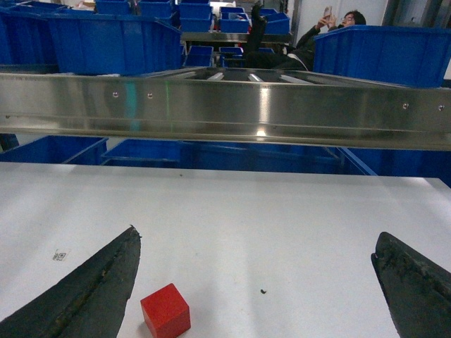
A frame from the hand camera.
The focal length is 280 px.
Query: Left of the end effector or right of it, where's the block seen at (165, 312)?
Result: left
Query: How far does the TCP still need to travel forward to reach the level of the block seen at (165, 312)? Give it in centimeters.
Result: 8.6
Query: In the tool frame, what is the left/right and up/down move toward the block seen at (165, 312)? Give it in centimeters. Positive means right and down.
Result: (-7.2, 17.2)
